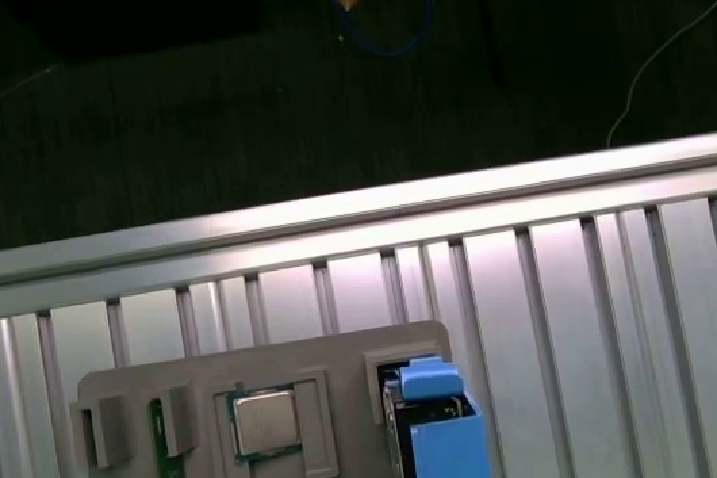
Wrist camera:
Is the disk farther from or closer to the camera than the processor chip? State which.
A: farther B: closer
B: closer
Taking the disk as the fixed target, in which direction, right or left, must the processor chip travel within the frame?
A: left B: right
B: right
Does the processor chip stay within the width that fits between gripper fingers opened to 0.077 meters?
A: No B: Yes
B: Yes
